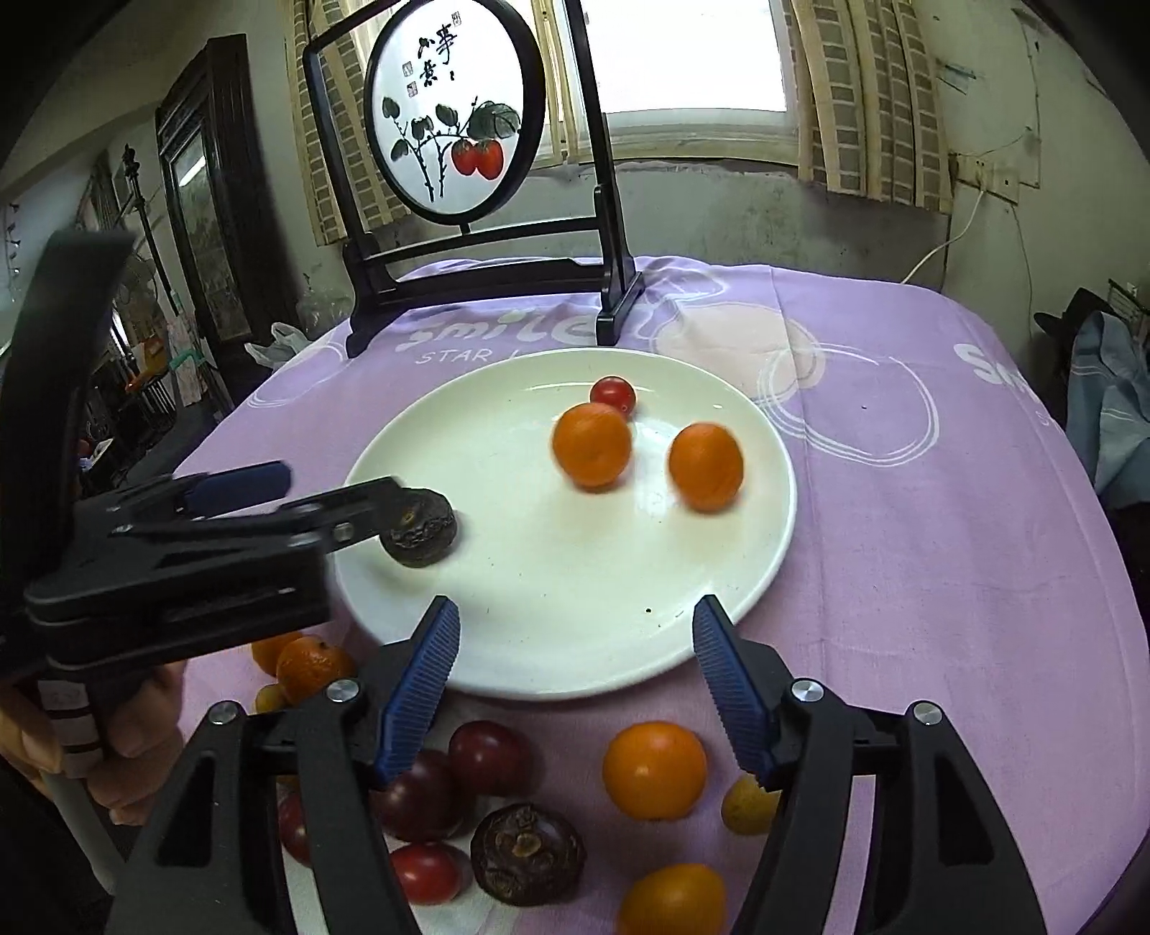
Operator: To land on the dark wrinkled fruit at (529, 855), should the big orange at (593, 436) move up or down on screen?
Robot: down
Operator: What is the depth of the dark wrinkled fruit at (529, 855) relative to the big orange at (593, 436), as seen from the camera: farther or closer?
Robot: closer
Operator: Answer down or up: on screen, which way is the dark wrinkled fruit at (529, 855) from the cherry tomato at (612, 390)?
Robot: down
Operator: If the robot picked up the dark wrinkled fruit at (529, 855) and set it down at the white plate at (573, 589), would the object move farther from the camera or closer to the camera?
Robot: farther
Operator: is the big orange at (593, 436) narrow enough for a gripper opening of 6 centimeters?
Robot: yes
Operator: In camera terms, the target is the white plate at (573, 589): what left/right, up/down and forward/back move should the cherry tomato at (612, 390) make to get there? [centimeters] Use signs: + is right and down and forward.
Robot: -2.5, 11.3, -7.5
